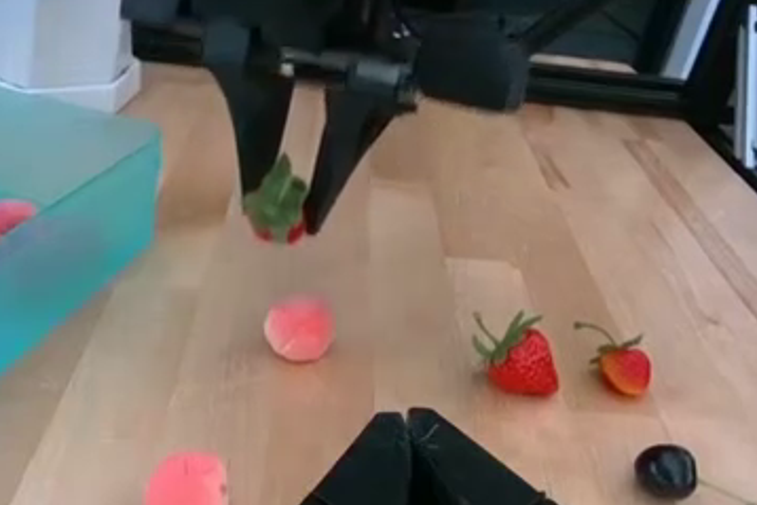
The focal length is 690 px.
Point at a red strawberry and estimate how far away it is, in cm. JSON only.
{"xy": [521, 372], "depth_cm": 32.5}
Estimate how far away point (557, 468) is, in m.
0.31
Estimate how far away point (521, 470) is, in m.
0.30
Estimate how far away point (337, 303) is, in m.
0.39
